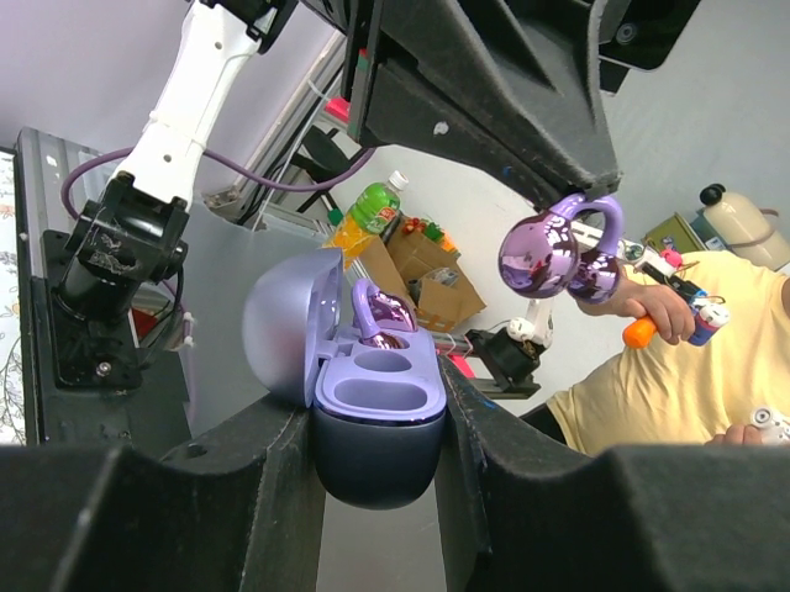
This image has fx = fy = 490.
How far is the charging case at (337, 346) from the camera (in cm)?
9.7
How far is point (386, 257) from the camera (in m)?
2.307
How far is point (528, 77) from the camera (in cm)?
12.1
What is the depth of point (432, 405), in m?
0.094
